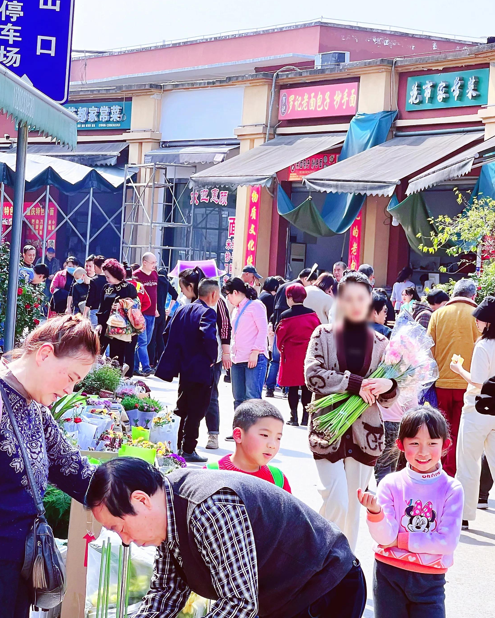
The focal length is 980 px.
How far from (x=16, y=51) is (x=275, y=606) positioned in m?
5.21

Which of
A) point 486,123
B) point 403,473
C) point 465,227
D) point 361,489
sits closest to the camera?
point 403,473

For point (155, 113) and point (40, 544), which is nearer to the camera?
point (40, 544)

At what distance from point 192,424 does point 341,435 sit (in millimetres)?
3780

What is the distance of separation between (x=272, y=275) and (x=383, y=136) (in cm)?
449

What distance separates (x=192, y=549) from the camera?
283cm

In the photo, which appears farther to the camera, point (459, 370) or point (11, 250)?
point (459, 370)

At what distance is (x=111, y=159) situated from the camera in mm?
26757

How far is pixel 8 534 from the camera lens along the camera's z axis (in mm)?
3168

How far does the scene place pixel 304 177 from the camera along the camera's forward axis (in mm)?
19615

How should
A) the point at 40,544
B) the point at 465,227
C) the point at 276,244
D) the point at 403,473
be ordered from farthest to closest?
the point at 276,244 → the point at 465,227 → the point at 403,473 → the point at 40,544

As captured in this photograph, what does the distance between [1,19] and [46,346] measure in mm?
4501

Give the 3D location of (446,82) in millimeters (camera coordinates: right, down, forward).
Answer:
(3887, -4430, 19307)

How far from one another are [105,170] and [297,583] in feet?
79.1

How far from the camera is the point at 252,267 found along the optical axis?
12467 millimetres

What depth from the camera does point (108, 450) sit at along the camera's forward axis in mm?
6096

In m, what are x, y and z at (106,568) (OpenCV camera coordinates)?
(-0.48, 0.88, 3.31)

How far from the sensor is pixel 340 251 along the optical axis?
73.3 feet

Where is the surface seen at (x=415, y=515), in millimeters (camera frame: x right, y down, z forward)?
(708, 866, 4073)

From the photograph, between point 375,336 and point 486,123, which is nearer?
point 375,336

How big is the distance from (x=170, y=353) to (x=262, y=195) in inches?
549

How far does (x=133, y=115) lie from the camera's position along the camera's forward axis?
88.1 ft

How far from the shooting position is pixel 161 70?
111 feet
